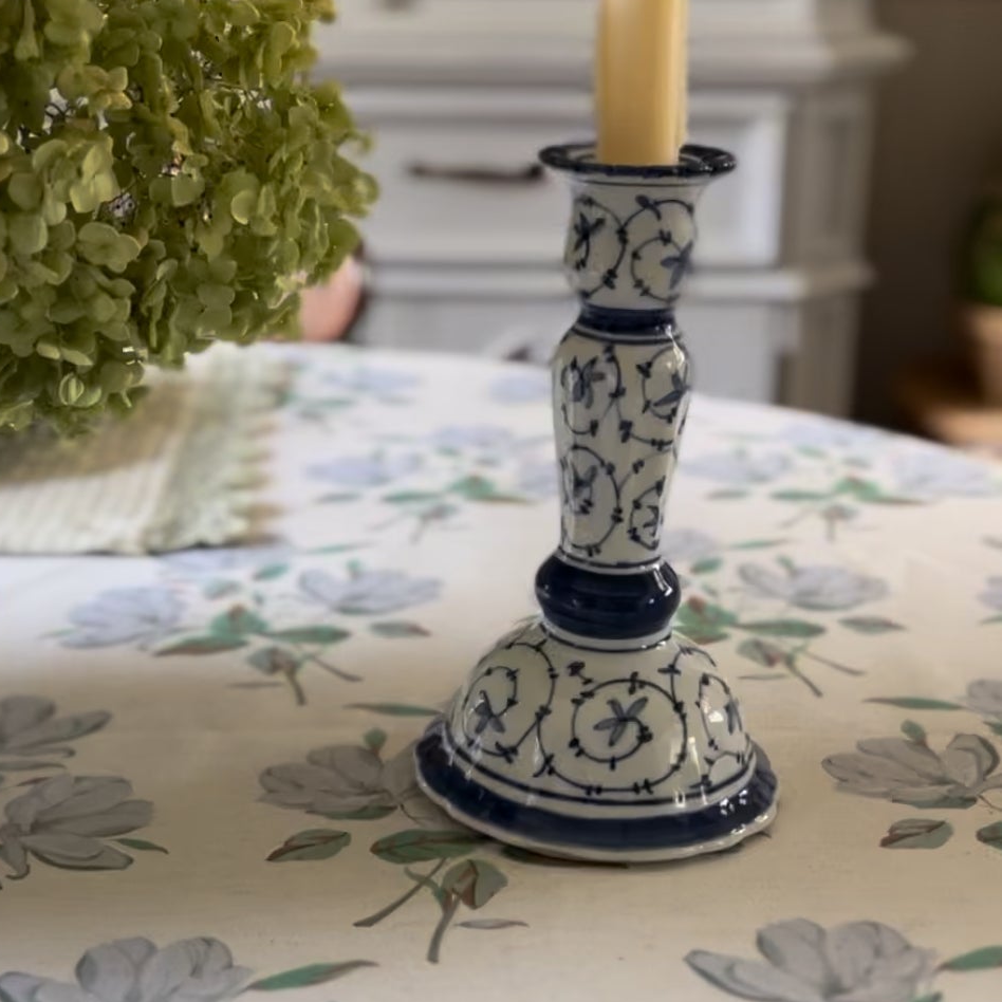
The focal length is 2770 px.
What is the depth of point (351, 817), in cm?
83.3
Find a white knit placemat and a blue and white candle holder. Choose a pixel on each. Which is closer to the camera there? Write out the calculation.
White knit placemat: at (121, 475), depth ≈ 111.2 cm
Blue and white candle holder: at (610, 589), depth ≈ 82.8 cm
Compare the depths: 82.8 < 111.2
Closer: blue and white candle holder
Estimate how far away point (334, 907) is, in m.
0.79
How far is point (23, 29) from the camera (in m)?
0.77
